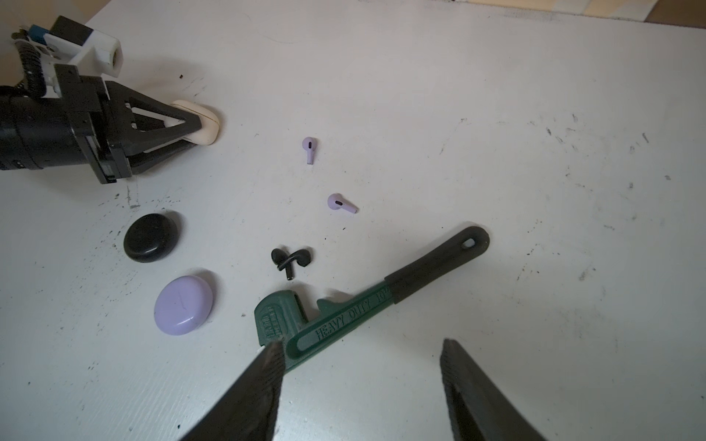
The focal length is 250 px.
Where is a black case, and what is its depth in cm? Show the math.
Location: (151, 237)
Edge pixels: (134, 221), (166, 254)
Size in pixels = √((166 - 134)² + (254 - 221)²) = 46 px
True size ≈ 4.9 cm
Distance = focal length · true size / size in pixels = 250 · 4.9 / 46 = 26.6 cm
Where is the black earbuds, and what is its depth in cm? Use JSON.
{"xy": [287, 261], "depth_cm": 23.8}
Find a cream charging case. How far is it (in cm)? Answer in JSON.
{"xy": [208, 128], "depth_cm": 30.4}
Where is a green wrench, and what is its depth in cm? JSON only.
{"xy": [344, 317], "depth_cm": 21.4}
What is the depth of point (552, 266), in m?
0.229
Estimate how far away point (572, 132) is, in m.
0.283
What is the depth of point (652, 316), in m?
0.208
